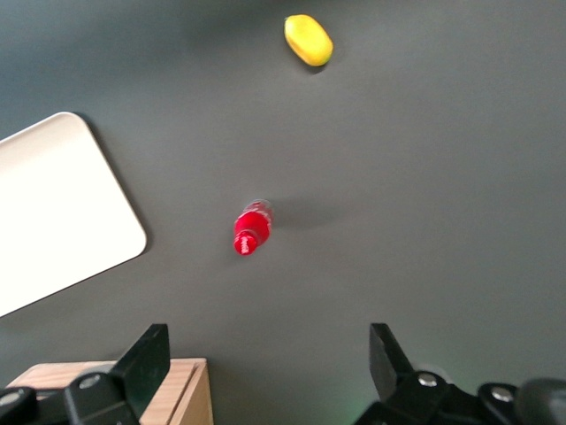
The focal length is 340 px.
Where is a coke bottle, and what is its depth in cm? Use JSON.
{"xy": [250, 228], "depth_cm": 43.7}
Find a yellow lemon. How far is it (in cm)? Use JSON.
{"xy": [308, 40], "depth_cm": 50.0}
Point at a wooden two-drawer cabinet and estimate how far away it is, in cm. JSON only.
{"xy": [165, 401], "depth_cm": 53.1}
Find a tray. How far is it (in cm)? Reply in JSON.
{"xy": [53, 204], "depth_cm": 58.1}
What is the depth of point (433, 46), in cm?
53.9
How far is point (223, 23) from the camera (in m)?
0.53
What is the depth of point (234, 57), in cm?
54.2
